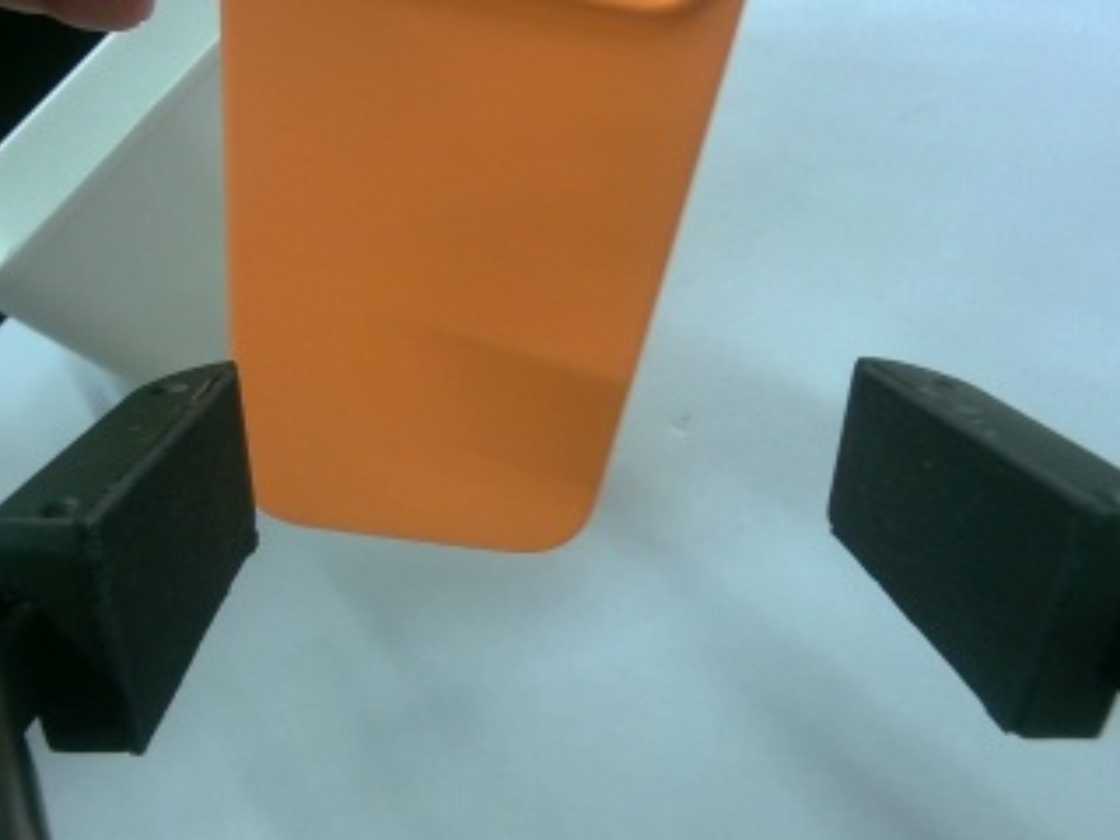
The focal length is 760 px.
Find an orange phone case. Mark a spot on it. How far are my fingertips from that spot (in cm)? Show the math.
Where the fingertips would meet: pixel (549, 464), depth ~ 11.2 cm
Orange phone case: pixel (467, 134), depth ~ 11.8 cm
Ahead = object depth - fingertip depth = 11.8 - 11.2 = 0.6 cm
Right of the fingertips ~ -1.2 cm
Down from the fingertips ~ -5.1 cm
Straight-line distance = sqrt(ahead**2 + right**2 + down**2) = sqrt(0.6**2 + (-1.2)**2 + (-5.1)**2) = 5.3 cm
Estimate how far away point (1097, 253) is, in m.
0.177
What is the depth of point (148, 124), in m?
0.246
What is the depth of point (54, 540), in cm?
6.3
